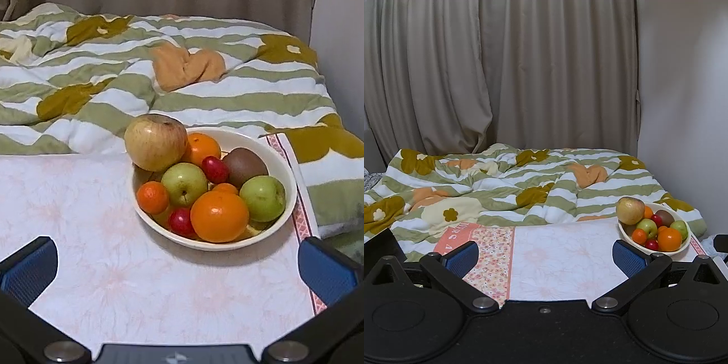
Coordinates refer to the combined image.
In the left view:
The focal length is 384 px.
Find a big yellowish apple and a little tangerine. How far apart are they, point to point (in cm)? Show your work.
Big yellowish apple: at (155, 141), depth ≈ 43.1 cm
Little tangerine: at (153, 196), depth ≈ 40.9 cm
Gap across the image ≈ 5.9 cm
Depth gap = 43.1 - 40.9 = 2.2 cm
Total distance = sqrt(gap across the image^2 + depth gap^2) = sqrt(5.9^2 + 2.2^2) = 6.3 cm
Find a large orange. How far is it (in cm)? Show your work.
Location: (219, 216)
Edges: (195, 234), (244, 201)
Apparent size = sqrt((244 - 195)^2 + (234 - 201)^2) = 59 px
Actual size ≈ 6.0 cm
Depth = focal length * actual size / apparent size = 384 * 6.0 / 59 = 39.1 cm
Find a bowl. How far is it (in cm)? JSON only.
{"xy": [287, 208], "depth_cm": 41.9}
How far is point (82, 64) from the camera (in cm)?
110.7
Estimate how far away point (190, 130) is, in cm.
52.1
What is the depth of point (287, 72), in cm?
106.9
